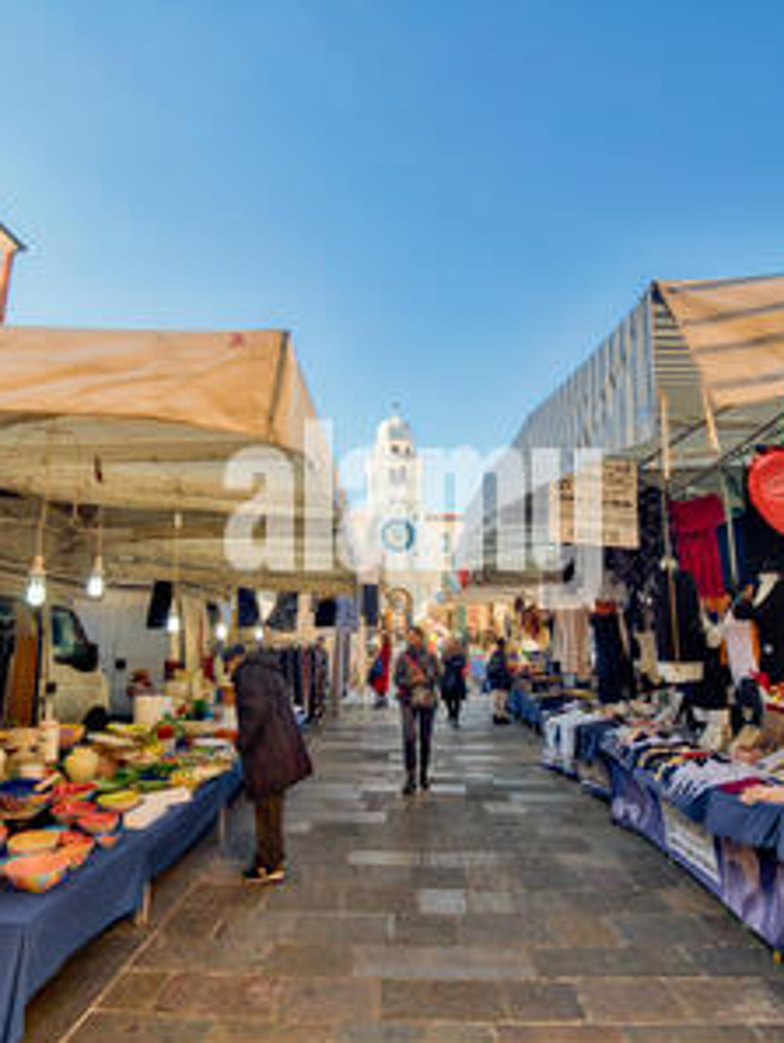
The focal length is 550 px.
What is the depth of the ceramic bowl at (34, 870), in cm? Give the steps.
Endpoints: (1, 876), (68, 868)
Physical size: about 28.8 cm
Apparent size = sqrt((68 - 1)^2 + (876 - 868)^2) = 67 px
Distance = focal length * physical size / apparent size = 550 * 28.8 / 67 = 236.4 cm
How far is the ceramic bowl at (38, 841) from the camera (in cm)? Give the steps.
Endpoints: (6, 845), (61, 837)
Physical size: about 26.4 cm
Apparent size = sqrt((61 - 6)^2 + (845 - 837)^2) = 56 px
Distance = focal length * physical size / apparent size = 550 * 26.4 / 56 = 259.3 cm
